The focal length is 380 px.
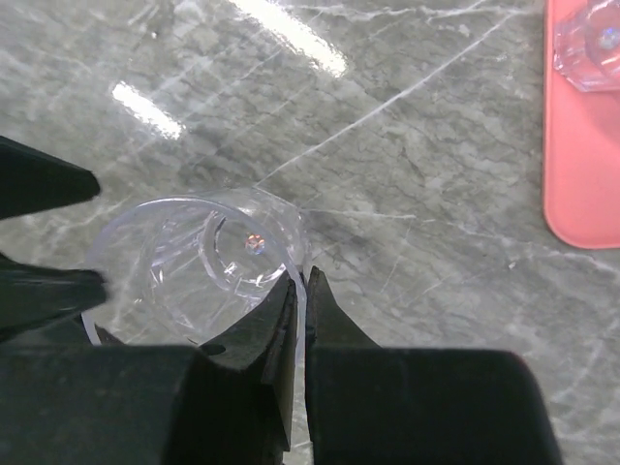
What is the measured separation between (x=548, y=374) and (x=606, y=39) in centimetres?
24.9

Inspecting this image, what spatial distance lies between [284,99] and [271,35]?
46 millimetres

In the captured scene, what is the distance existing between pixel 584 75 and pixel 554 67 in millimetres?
20

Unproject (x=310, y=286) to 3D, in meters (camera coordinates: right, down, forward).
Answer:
(-0.002, 0.018, 0.121)

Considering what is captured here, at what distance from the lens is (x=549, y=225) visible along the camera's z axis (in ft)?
0.884

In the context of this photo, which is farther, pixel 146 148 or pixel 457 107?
pixel 146 148

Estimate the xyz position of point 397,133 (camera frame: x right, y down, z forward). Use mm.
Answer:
(60, -72, 282)

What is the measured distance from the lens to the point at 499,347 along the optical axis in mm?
308

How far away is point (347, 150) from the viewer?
29.1 cm

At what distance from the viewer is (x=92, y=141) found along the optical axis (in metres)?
0.322

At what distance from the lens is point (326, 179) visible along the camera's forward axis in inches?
11.74

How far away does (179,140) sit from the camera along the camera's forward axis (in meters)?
0.310

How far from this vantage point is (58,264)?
0.356 meters

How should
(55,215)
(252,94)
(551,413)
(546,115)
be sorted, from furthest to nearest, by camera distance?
(55,215), (551,413), (252,94), (546,115)

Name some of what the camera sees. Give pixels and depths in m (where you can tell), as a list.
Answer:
- tray (579,155): 0.263 m
- clear glass (194,262)

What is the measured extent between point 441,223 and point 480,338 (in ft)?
0.335

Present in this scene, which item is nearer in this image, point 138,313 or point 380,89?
point 380,89

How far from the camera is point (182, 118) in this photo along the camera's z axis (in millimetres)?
305
